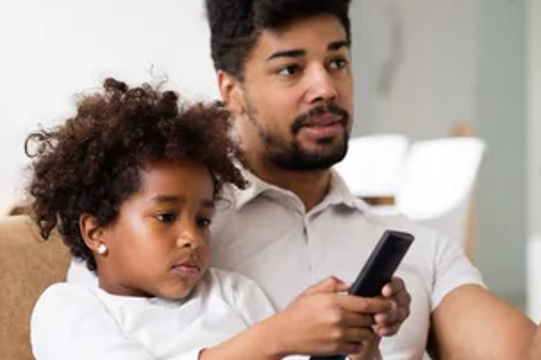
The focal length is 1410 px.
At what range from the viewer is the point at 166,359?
1.53 m

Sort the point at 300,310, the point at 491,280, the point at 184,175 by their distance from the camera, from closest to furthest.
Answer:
the point at 300,310 → the point at 184,175 → the point at 491,280

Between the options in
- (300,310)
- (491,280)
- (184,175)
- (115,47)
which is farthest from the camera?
(491,280)

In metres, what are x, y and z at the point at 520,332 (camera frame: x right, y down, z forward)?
(0.32, 0.19, 1.80)

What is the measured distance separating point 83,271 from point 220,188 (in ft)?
0.67

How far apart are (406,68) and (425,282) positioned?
628 cm

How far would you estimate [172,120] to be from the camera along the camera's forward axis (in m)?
1.70

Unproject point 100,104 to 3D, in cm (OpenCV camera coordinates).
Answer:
(-21, -9, 172)

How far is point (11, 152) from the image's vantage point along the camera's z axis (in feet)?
19.6

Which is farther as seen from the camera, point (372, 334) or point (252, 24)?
point (252, 24)

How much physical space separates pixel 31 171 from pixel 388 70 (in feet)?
21.0

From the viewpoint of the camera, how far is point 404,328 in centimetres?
184

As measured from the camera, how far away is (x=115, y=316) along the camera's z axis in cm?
161

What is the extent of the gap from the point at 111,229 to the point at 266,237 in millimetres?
300

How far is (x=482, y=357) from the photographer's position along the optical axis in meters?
1.83

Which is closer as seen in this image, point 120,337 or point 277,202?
point 120,337

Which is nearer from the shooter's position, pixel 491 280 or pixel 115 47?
pixel 115 47

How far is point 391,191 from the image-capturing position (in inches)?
197

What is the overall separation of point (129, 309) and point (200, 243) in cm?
11

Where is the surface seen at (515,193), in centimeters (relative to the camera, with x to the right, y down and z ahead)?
(142, 8, 824)

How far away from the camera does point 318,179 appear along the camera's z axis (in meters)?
1.95

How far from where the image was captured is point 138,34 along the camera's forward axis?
6.14 m

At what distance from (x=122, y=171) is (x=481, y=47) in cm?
676
